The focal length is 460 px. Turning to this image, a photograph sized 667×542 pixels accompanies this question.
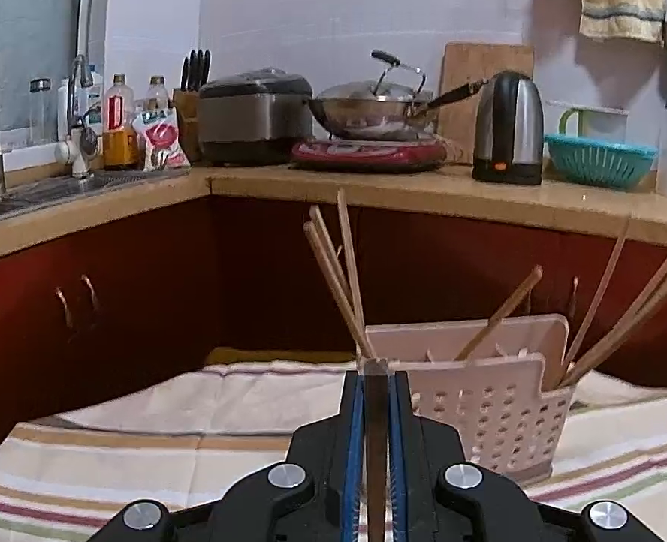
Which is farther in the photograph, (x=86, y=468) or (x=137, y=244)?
(x=137, y=244)

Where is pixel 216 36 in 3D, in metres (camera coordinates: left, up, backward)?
(0.454, 0.872, -1.541)

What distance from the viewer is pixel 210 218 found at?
39.79 inches

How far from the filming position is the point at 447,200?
75.4 cm

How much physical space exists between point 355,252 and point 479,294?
24.4 cm

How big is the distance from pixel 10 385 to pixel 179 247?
18.03 inches

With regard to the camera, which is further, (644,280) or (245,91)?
(245,91)

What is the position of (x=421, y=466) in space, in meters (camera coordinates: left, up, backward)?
(-0.016, -0.036, -0.079)

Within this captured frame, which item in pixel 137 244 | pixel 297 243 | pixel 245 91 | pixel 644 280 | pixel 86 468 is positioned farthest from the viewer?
pixel 245 91

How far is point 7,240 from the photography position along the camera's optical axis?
1.849 feet

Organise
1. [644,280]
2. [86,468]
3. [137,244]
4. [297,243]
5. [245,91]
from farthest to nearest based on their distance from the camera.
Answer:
[245,91], [297,243], [137,244], [644,280], [86,468]

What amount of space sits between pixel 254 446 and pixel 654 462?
0.415 meters

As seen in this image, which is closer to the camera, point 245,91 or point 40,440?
point 40,440

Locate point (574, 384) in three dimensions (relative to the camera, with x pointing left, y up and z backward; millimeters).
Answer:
(-201, -96, -342)

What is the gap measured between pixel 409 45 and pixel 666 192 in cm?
83.1

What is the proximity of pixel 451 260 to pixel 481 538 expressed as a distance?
29.72 inches

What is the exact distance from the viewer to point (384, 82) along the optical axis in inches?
36.47

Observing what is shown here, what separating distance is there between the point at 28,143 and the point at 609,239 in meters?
1.494

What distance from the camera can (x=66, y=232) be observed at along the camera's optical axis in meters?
0.665

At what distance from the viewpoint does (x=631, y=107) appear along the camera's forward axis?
100.8 cm

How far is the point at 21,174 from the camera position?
1043 millimetres

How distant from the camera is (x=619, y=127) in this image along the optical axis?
0.895 metres

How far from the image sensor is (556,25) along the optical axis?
1.039 metres
